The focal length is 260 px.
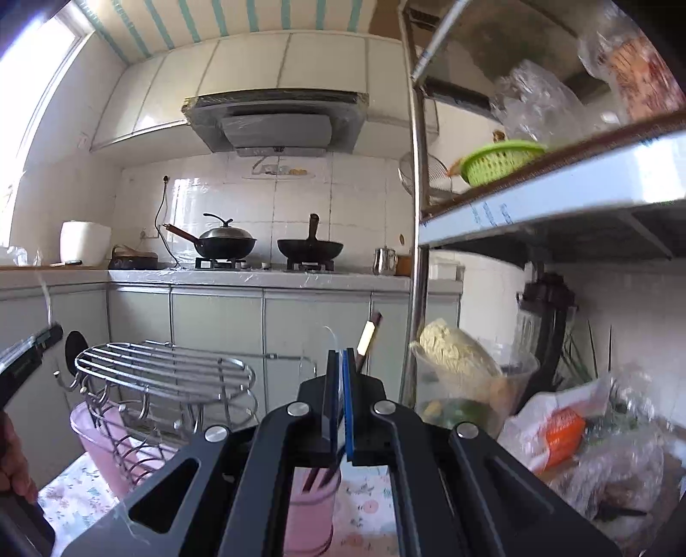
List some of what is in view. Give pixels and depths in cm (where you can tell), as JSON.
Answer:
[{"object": "wire rack", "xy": [167, 373]}, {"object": "thin clear plastic utensil", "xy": [340, 372]}, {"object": "pink tub", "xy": [103, 446]}, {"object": "pink cup", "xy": [311, 510], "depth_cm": 13.4}]

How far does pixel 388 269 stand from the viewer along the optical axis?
127.4cm

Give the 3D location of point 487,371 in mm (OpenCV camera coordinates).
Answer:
(258, 141, 400)

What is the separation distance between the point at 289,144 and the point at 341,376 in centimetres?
157.6

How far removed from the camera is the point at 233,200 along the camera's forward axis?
141.8 cm

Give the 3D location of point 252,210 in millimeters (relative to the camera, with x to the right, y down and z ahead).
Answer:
(-520, -473, 1436)

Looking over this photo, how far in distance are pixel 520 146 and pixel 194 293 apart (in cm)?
104.2

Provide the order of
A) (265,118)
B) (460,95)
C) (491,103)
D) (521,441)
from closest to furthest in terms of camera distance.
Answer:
(521,441)
(491,103)
(460,95)
(265,118)

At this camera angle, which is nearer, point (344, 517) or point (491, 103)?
point (344, 517)

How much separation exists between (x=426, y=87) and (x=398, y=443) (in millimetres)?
701

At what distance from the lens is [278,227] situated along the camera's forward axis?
1.460m

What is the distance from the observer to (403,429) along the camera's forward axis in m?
0.070

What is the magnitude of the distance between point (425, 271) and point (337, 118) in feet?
3.444

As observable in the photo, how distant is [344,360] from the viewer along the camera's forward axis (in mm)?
113

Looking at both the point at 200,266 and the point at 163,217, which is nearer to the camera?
the point at 200,266

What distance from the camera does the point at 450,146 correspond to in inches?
40.80

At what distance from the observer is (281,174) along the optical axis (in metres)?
1.442

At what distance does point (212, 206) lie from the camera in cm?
140.4
